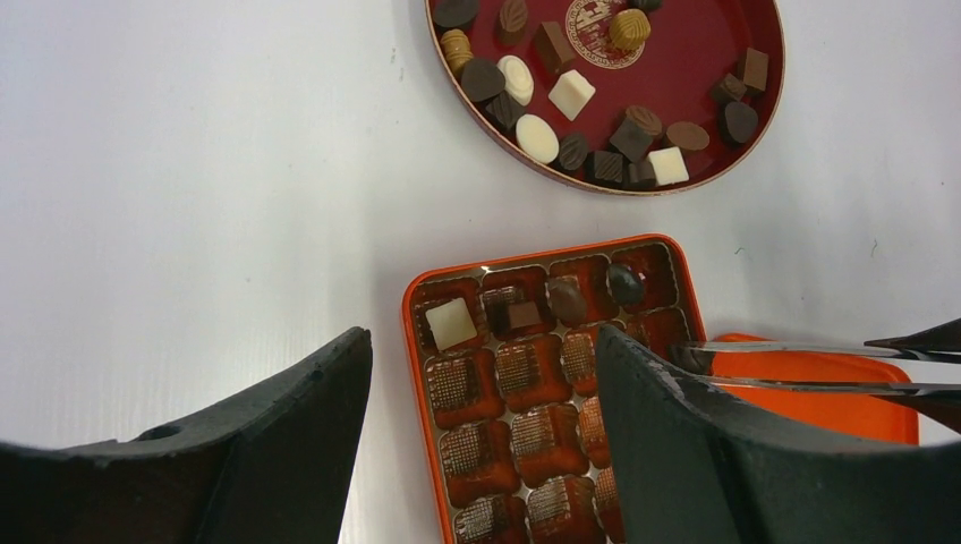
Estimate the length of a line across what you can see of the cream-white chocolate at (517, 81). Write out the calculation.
Real size ≈ 3.7 cm
Opposite edges: (509, 56), (525, 104)
Apparent size = √((525 − 509)² + (104 − 56)²) = 51 px
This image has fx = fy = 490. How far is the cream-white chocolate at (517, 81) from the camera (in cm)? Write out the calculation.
Distance from the camera = focal length × real size / apparent size = 490 × 3.7 / 51 = 35.5 cm
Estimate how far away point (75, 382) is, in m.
0.28
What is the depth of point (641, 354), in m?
0.12
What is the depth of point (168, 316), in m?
0.30
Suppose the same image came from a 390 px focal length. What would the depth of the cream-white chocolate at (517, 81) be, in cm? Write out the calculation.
Distance from the camera = focal length × real size / apparent size = 390 × 3.7 / 51 = 28.3 cm
